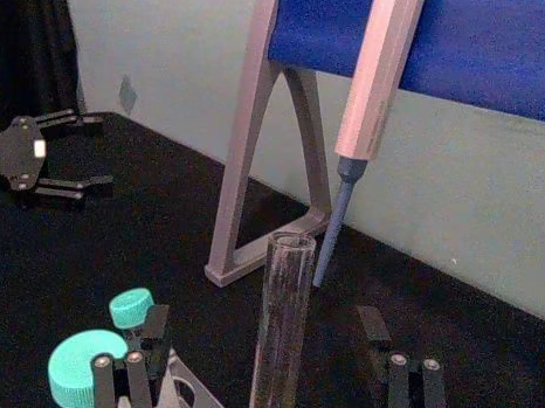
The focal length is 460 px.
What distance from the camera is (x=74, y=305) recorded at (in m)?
0.405

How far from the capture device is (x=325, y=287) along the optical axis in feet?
1.429

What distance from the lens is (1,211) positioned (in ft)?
1.781

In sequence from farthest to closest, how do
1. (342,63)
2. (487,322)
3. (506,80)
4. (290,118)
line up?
1. (290,118)
2. (487,322)
3. (342,63)
4. (506,80)

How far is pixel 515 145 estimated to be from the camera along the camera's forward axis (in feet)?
1.246

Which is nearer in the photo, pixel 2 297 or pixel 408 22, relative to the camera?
pixel 408 22

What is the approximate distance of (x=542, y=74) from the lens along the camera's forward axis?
236 millimetres

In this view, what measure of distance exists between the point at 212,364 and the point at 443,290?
0.221 metres

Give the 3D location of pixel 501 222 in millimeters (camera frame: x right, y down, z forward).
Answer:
(197, 15, 411)

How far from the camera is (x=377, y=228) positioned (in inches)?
20.03

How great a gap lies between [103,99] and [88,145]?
213 mm

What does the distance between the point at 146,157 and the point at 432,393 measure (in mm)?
618

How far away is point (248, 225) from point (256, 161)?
120mm

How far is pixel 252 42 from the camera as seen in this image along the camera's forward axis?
365 mm

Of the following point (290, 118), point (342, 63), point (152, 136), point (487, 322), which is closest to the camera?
point (342, 63)

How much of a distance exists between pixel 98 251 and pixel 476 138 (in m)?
0.379

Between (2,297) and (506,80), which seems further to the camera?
(2,297)

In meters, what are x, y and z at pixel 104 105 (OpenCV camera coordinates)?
(-0.344, -0.201, 0.911)

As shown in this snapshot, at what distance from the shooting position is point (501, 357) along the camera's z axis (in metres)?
0.370

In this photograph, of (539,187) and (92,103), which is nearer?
(539,187)

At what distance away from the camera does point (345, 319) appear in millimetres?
400

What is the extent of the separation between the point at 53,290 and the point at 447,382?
0.341 meters

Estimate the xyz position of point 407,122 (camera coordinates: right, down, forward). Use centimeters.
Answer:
(12.7, -7.8, 44.0)
